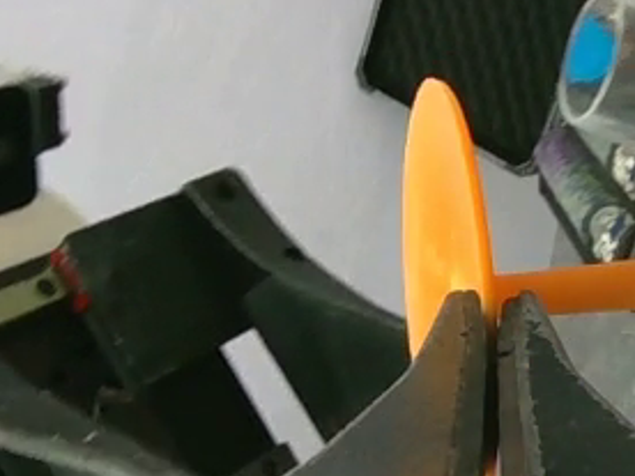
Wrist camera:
> How much larger is the depth of pixel (518, 205) than that of pixel (332, 293)? A rough figure will do.
About 649 mm
> Let me know the depth of pixel (150, 290). A rough figure will do.
About 310 mm
> Say the depth of pixel (406, 77). A rough figure will do.
About 875 mm
> Need the closer of pixel (21, 189) and pixel (406, 428) to the camera.
Pixel (406, 428)
